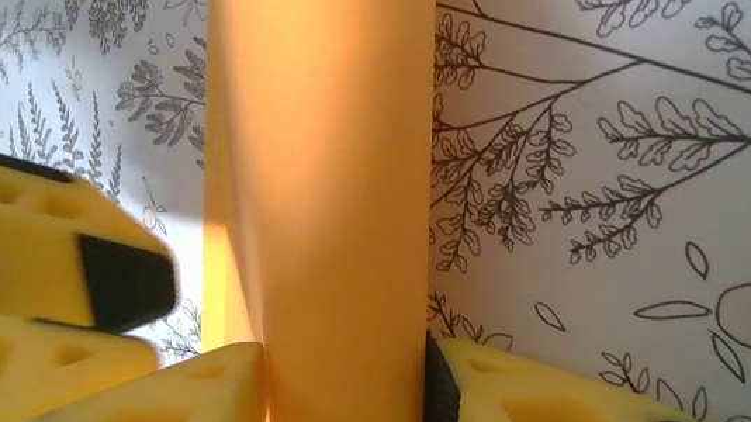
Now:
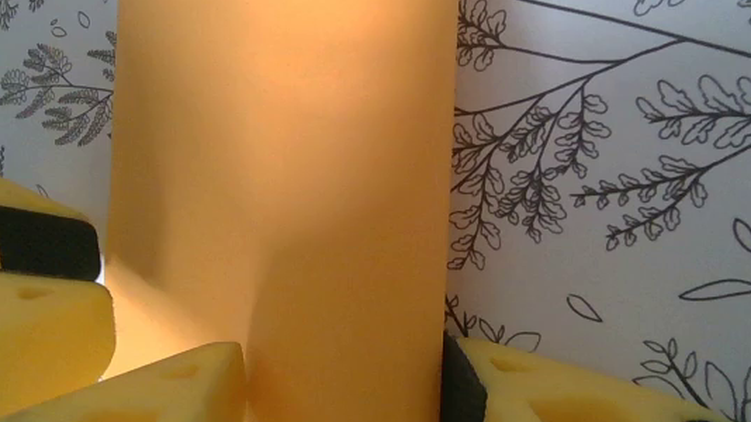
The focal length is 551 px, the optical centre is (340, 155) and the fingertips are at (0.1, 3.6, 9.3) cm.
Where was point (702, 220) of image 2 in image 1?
[656, 240]
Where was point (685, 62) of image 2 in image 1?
[644, 84]
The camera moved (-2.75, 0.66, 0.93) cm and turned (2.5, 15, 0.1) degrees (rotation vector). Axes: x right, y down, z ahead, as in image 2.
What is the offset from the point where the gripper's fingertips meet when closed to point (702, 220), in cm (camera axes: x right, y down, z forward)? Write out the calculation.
In image 1: (656, 240)
Lens distortion: small
With the camera's turn undone = (656, 240) rotated by (-2.5, -15, -0.1) degrees = (488, 254)
Shift in x = 488 - 702 = -214 px
Pixels from centre = 488 - 340 = 148 px
Depth = (focal length * move right - pixels from centre * move ahead) / shift = (551 * (-2.75) - 148 * 0.93) / (-214) = (-1515.25 - 137.64) / (-214) = -1652.89 / (-214) = 7.7 cm
Right of the camera = (x - centre x) * depth / focal length = (702 - 340) * 7.7 / 551 = 5.1 cm
Down from the camera = (y - centre y) * depth / focal length = (220 - 155) * 7.7 / 551 = 0.9 cm
Offset = (right, down, depth) - fingertips = (5.1, 0.9, 7.7) - (0.1, 3.6, 9.3) = (5.0, -2.7, -1.6) cm
Between the fingers? no
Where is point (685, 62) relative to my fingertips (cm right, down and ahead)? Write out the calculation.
In image 1: (644, 84)
Lens distortion: small
With the camera's turn undone = (644, 84) rotated by (-2.5, -15, -0.1) degrees = (475, 114)
Shift in x = 475 - 685 = -210 px
Pixels from centre = 475 - 340 = 135 px
Depth = (focal length * move right - pixels from centre * move ahead) / shift = (551 * (-2.75) - 135 * 0.93) / (-210) = (-1515.25 - 125.55) / (-210) = -1640.8 / (-210) = 7.8 cm
Right of the camera = (x - centre x) * depth / focal length = (685 - 340) * 7.8 / 551 = 4.9 cm
Down from the camera = (y - centre y) * depth / focal length = (62 - 155) * 7.8 / 551 = -1.3 cm
Offset = (right, down, depth) - fingertips = (4.9, -1.3, 7.8) - (0.1, 3.6, 9.3) = (4.8, -4.9, -1.5) cm
Between the fingers? no
